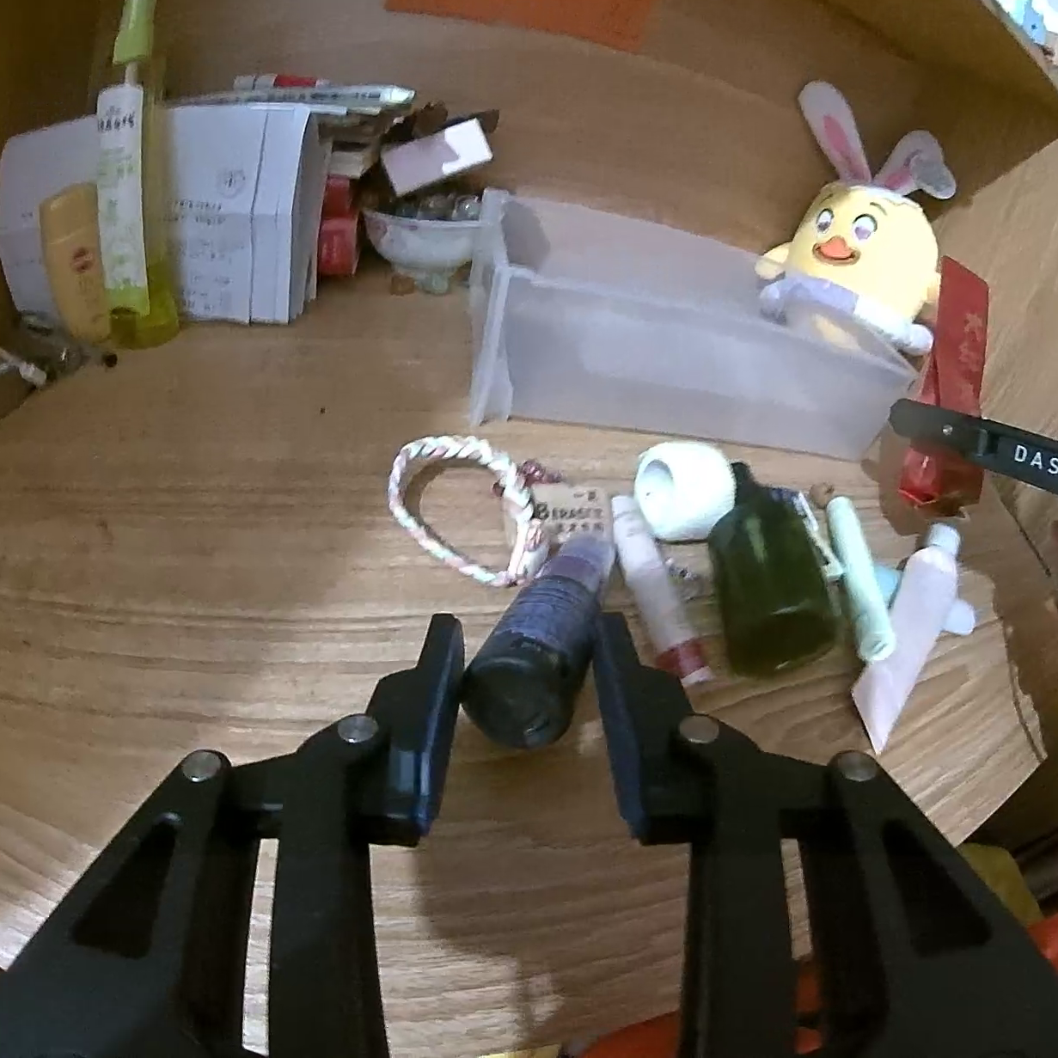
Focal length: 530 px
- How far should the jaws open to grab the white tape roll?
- About 4 cm
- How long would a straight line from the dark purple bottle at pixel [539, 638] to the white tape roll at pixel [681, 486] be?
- About 11 cm
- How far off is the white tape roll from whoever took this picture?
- About 19 cm
